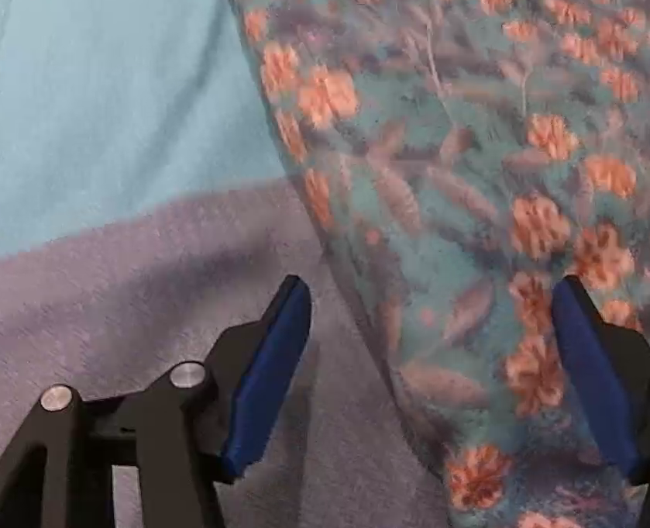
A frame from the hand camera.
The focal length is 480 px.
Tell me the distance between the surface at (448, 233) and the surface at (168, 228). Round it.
approx. 8 cm
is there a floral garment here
yes
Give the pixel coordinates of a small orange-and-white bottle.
not in the image
